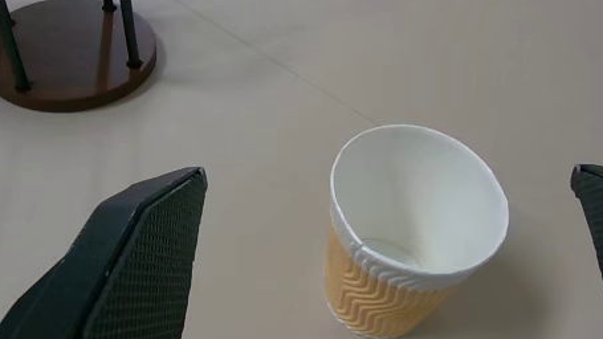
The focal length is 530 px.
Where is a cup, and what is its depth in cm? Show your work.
Position in the image: (418, 201)
Opposite edges: (411, 328), (423, 127)
Span in the image = sqrt((423 - 411)^2 + (328 - 127)^2) = 201 px
Real span: about 9.3 cm
Depth = focal length * real span / span in the image = 530 * 9.3 / 201 = 24.5 cm
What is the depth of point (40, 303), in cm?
6.0
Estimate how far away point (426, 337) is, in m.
0.261
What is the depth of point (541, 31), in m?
0.478
